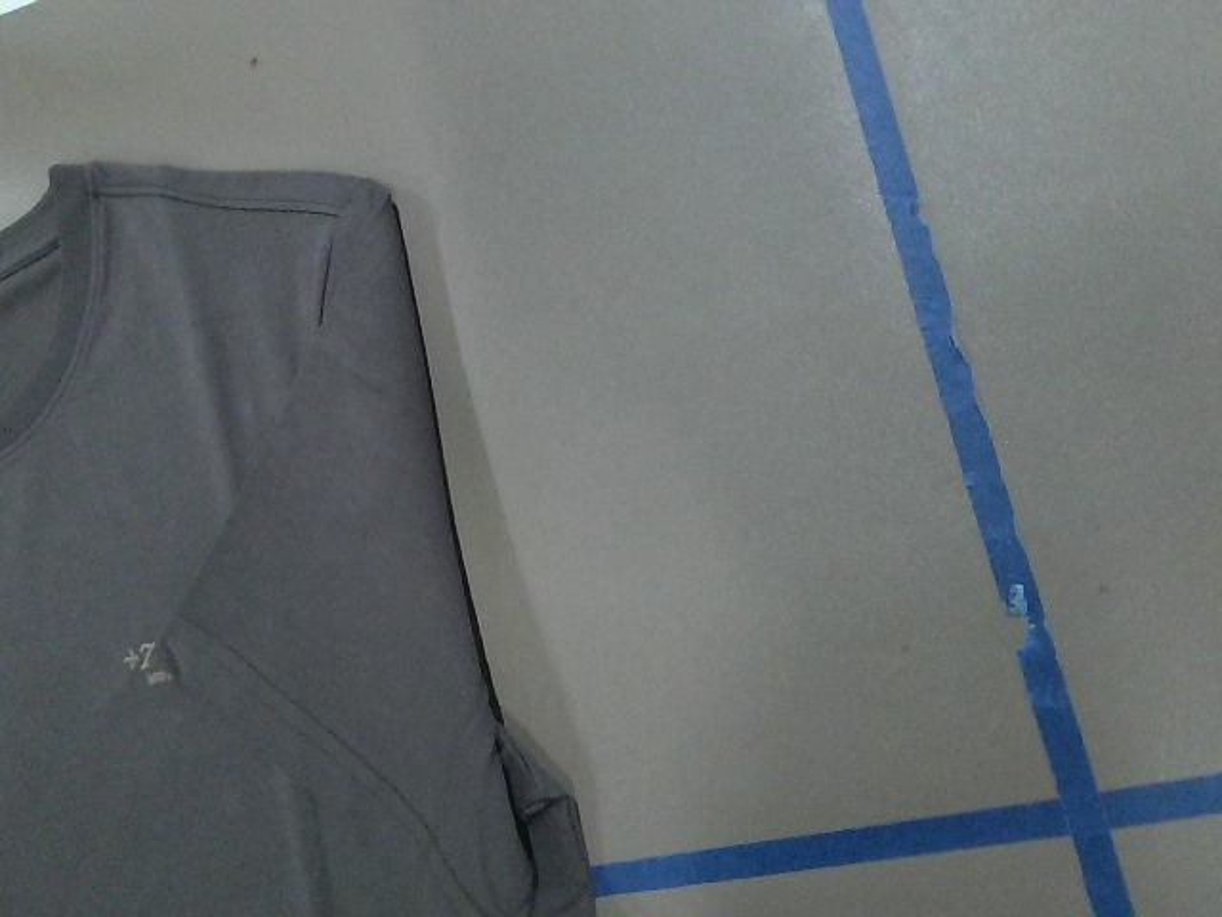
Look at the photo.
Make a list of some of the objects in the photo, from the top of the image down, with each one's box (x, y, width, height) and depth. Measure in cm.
1. blue tape: [827, 0, 307, 917], 25.3 cm
2. gray t-shirt: [0, 162, 594, 755], 33.2 cm
3. blue tape: [594, 774, 628, 122], 23.2 cm

